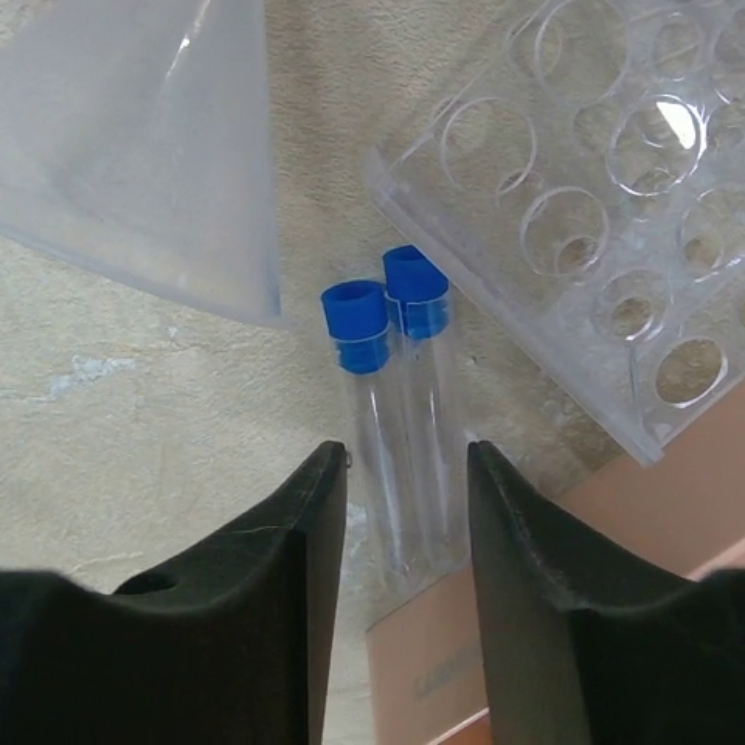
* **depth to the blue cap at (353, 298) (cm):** 14.1
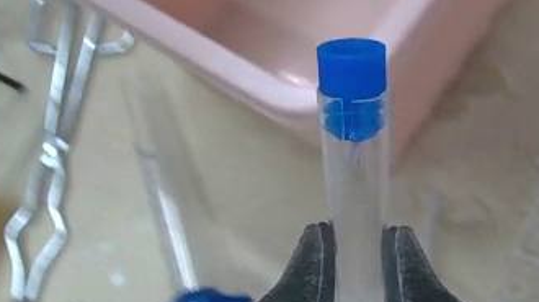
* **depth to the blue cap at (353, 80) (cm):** 12.8
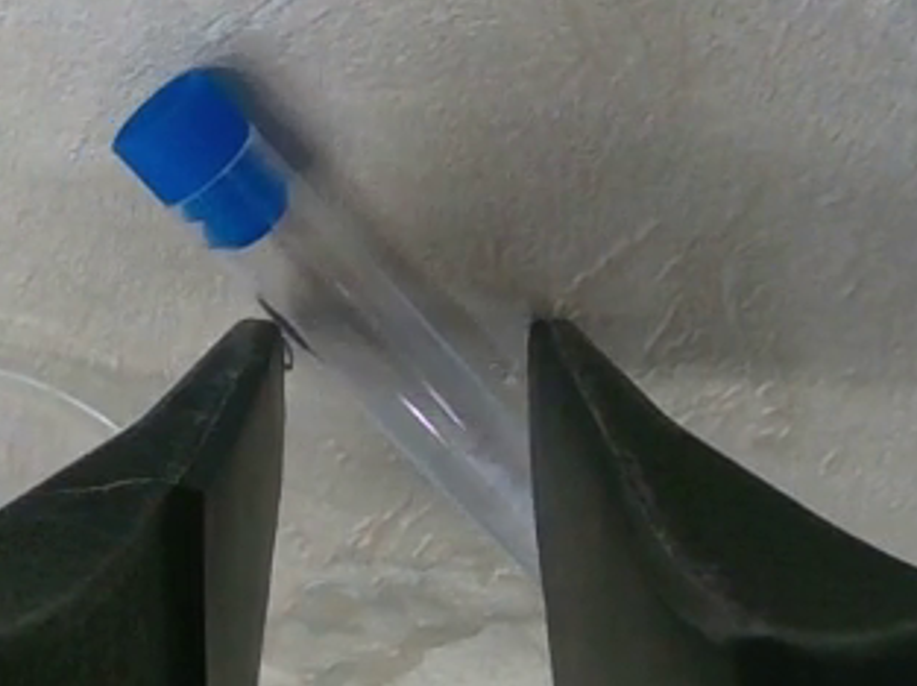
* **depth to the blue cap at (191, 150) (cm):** 13.3
